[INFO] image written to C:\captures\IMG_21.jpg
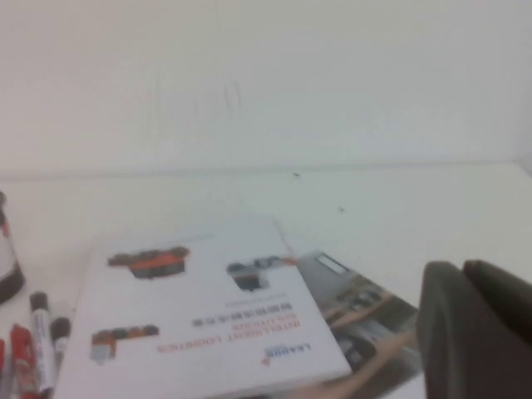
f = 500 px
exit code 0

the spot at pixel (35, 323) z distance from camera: 17.6 inches
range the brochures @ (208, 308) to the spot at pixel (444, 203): 13.7 inches
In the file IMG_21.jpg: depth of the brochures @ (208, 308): 18.4 inches
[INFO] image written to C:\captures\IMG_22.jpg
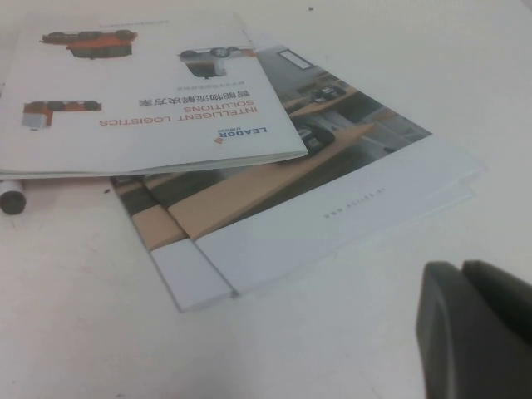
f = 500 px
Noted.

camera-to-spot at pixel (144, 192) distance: 13.0 inches
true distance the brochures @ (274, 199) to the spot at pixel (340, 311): 3.7 inches
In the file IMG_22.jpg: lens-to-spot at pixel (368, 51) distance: 19.9 inches
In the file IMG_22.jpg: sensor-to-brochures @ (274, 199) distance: 12.9 inches
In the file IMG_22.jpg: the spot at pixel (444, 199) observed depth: 13.2 inches
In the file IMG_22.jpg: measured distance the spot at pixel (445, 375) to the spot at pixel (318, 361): 6.0 inches
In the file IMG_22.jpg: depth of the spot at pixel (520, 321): 3.5 inches
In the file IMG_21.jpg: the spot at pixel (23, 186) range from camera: 31.5 inches
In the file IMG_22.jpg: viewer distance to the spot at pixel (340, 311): 10.4 inches
